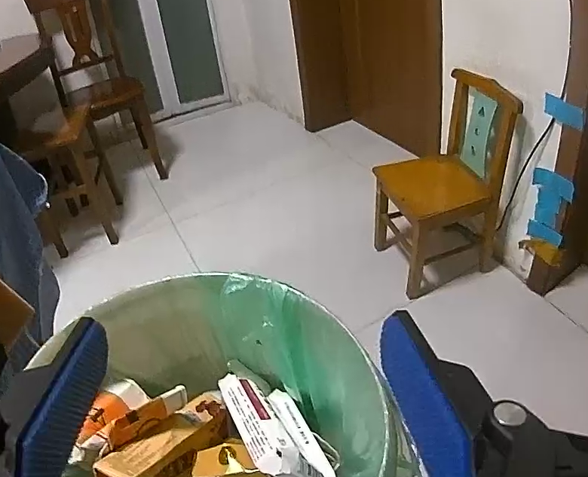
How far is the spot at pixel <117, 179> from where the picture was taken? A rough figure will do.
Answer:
Somewhere near 1.92 m.
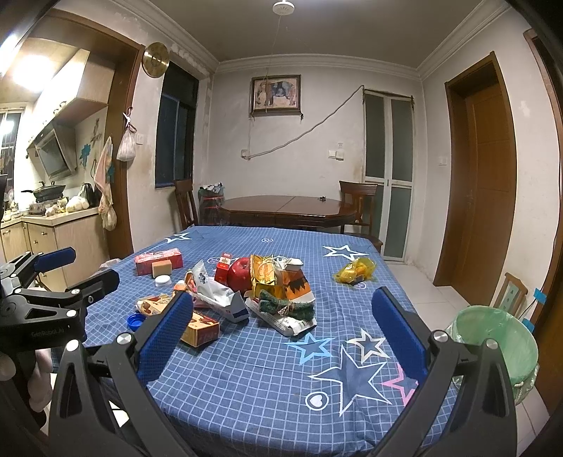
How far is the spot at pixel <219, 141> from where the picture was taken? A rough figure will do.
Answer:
Somewhere near 2.44 m.
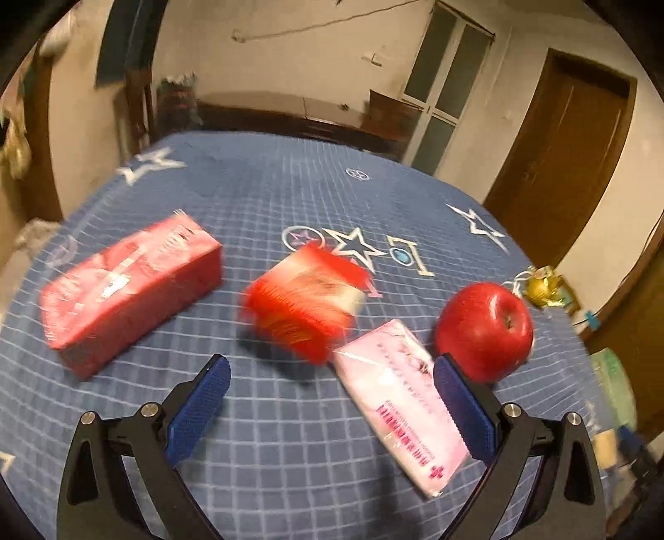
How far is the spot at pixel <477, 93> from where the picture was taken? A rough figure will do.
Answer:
Somewhere near 1.52 m.
